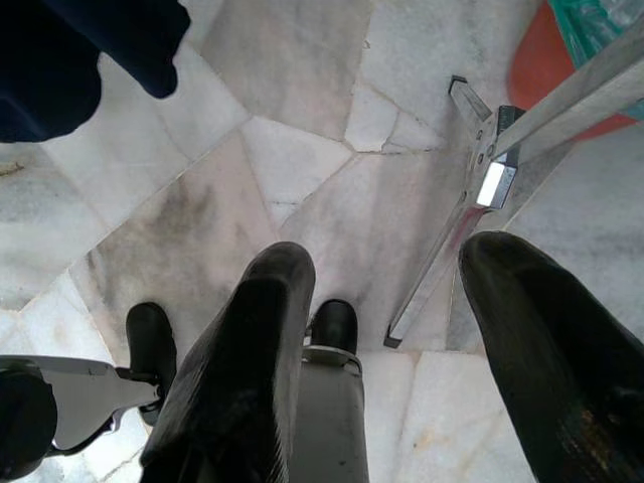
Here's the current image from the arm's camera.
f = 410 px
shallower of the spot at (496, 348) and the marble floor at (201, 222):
The spot at (496, 348)
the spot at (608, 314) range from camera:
65 millimeters
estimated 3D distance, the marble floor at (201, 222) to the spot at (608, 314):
610 millimeters
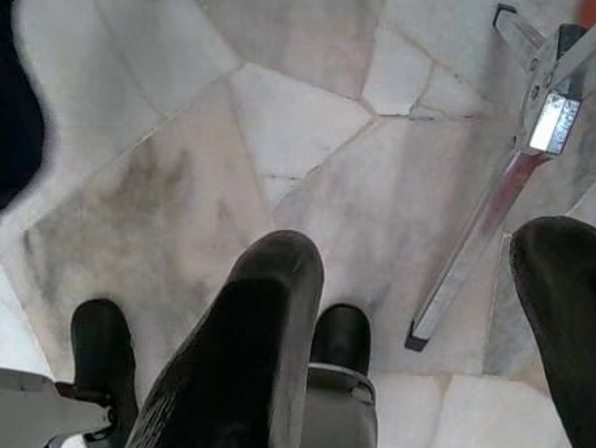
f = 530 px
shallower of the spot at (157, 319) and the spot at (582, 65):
The spot at (582, 65)
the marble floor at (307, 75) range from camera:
623 millimeters
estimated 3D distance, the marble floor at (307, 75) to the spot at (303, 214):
166 millimeters
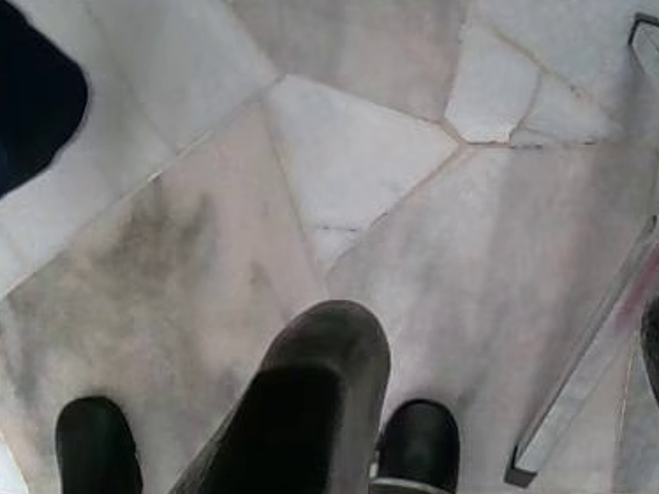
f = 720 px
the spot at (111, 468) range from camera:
614 millimeters
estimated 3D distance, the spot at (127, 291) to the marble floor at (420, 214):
272 millimeters
